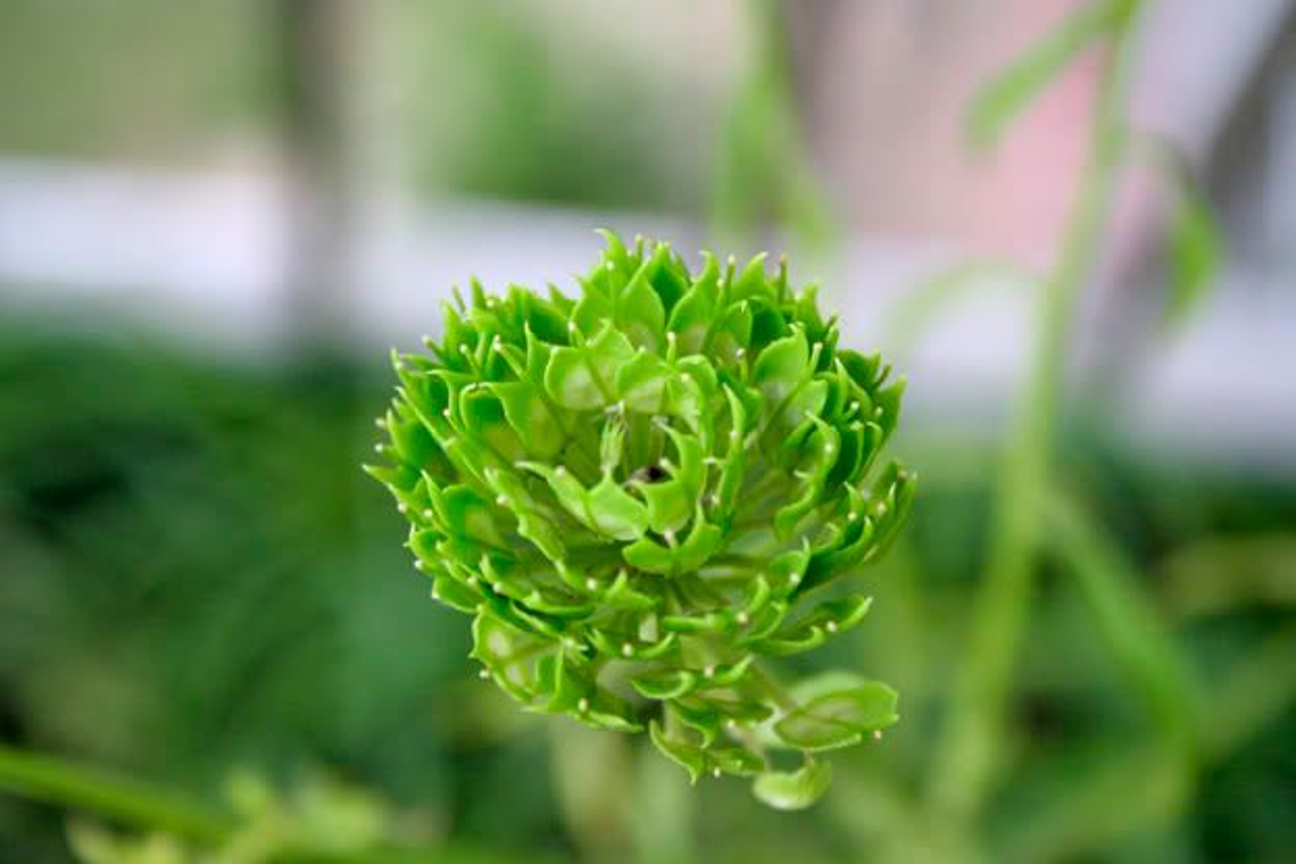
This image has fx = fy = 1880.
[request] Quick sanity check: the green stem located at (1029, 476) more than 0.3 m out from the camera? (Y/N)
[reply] N.
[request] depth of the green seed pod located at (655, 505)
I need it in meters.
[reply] 0.098 m.
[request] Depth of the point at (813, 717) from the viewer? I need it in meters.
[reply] 0.108 m.
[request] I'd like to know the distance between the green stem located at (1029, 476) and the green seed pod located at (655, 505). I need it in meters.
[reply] 0.065 m.
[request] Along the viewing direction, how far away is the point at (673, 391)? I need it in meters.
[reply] 0.100 m.
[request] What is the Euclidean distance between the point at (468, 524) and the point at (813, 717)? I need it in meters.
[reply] 0.023 m.
